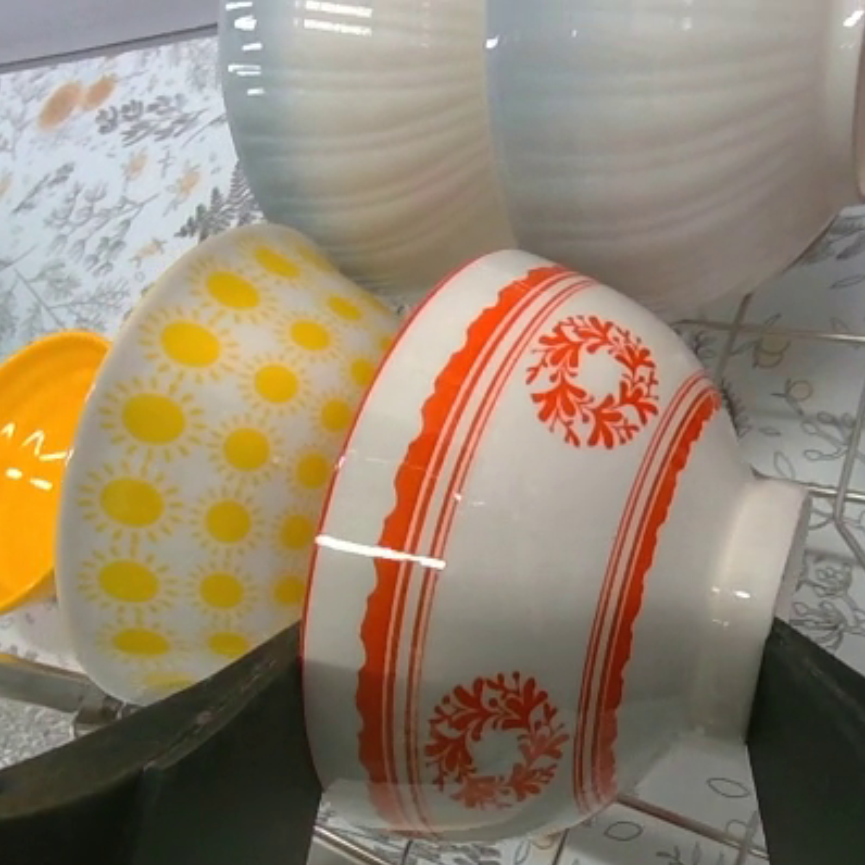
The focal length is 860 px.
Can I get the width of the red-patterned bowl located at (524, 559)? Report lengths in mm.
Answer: 66 mm
